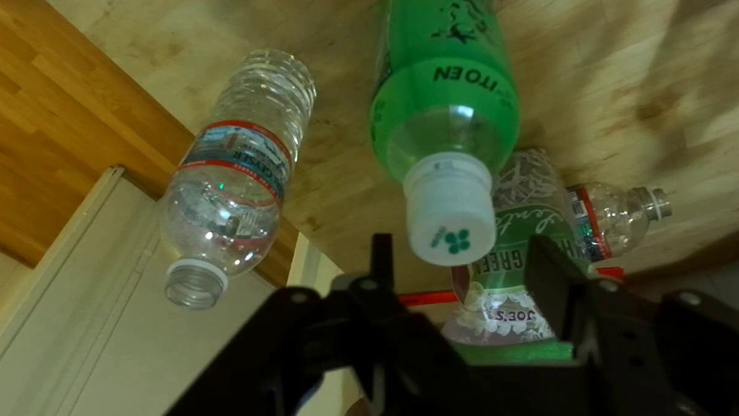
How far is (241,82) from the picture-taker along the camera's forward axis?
0.29 meters

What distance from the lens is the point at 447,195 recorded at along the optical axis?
14.2 centimetres

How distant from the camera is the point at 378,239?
0.16 metres

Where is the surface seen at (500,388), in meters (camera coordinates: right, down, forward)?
(0.025, 0.035, 0.086)

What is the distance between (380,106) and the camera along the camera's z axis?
180 millimetres

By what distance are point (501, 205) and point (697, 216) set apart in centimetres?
24.2

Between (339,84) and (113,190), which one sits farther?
(113,190)

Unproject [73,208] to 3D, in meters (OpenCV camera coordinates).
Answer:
(-1.220, 0.003, 1.872)

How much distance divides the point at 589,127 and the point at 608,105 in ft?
0.07

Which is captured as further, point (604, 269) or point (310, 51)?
point (604, 269)

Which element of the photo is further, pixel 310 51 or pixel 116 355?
pixel 116 355

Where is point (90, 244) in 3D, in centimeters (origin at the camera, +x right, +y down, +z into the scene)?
(-94.2, 12.4, 153.2)

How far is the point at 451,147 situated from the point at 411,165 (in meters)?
0.01

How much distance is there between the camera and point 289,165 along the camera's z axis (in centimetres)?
27.8

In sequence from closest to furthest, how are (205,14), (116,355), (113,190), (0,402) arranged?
(205,14)
(0,402)
(116,355)
(113,190)

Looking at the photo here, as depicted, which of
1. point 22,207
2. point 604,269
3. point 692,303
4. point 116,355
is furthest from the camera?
point 22,207

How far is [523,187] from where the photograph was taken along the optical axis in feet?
1.07

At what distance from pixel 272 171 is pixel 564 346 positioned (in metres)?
0.19

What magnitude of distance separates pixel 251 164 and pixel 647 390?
208 millimetres

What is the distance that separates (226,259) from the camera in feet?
0.76

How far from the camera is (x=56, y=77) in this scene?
4.697 feet

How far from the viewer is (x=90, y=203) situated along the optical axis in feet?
5.19

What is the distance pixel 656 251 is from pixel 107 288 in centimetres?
161.5
